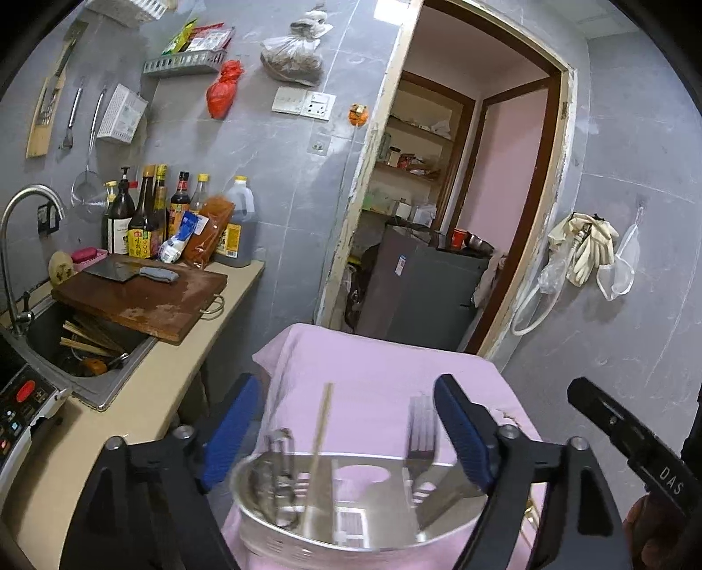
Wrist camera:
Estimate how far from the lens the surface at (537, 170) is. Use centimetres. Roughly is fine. approximately 80 centimetres
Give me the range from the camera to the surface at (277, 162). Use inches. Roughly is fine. approximately 27 inches
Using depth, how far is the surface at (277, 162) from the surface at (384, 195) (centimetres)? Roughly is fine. approximately 149 centimetres
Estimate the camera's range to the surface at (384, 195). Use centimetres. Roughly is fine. approximately 201 centimetres
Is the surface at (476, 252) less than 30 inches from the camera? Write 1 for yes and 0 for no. 0
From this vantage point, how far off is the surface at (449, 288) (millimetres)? approximately 1304 millimetres
